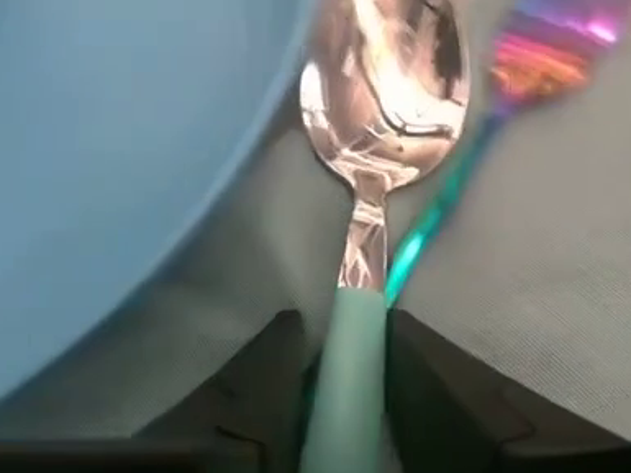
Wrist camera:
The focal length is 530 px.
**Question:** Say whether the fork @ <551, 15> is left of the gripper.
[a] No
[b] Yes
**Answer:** a

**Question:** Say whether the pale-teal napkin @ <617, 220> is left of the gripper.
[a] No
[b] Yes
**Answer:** a

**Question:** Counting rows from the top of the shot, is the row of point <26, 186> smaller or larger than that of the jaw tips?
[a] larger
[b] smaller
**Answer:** b

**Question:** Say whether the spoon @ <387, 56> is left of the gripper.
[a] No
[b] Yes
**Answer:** a

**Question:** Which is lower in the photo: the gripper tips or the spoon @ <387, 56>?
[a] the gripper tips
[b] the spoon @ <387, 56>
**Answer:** a

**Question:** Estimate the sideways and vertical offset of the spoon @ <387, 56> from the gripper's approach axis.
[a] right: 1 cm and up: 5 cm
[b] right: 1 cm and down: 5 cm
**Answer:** a

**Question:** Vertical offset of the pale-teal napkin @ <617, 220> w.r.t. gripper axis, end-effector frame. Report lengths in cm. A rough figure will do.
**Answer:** up: 2 cm

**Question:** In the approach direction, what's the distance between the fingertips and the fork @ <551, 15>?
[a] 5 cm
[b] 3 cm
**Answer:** a

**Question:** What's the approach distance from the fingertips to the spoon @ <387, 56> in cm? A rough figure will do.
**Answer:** 3 cm

